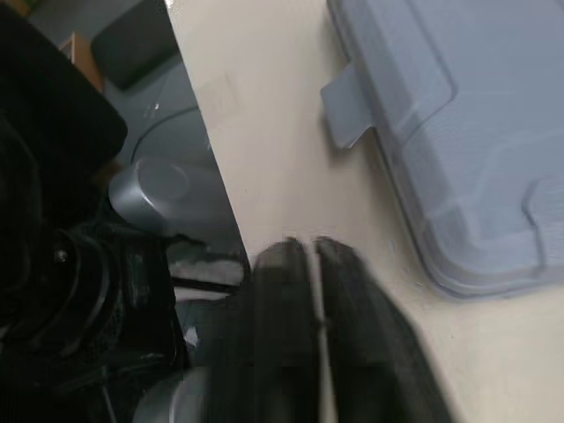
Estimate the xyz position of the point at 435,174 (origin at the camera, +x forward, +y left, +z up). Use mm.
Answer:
(106, -48, 12)

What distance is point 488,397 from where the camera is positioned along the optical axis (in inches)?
4.49

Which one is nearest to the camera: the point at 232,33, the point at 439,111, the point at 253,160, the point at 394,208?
the point at 439,111

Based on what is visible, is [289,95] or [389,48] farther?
[289,95]

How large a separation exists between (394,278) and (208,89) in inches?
7.05

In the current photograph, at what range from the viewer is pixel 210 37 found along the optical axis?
0.27 meters

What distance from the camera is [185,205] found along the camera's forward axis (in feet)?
1.27

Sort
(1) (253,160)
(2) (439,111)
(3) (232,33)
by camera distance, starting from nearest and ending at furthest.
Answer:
(2) (439,111)
(1) (253,160)
(3) (232,33)

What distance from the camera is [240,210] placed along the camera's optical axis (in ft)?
0.61

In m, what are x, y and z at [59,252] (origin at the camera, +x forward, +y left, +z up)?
(0.197, 0.126, -0.022)

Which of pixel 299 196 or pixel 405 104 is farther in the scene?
pixel 299 196

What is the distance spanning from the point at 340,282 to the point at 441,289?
0.231 ft

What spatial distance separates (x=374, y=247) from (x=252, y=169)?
0.274 feet

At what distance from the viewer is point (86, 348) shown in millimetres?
219

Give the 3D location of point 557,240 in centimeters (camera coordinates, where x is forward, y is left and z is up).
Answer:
(9.2, -7.5, -0.7)

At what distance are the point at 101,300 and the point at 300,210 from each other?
0.14 metres

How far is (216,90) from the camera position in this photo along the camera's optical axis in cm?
23.6

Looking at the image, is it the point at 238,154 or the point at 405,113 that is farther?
the point at 238,154

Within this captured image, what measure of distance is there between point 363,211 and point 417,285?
4.1cm

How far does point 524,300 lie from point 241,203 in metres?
0.13

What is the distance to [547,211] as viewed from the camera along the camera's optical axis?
0.09 m

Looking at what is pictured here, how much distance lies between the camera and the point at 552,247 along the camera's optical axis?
0.303ft

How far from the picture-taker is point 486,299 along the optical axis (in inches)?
4.75
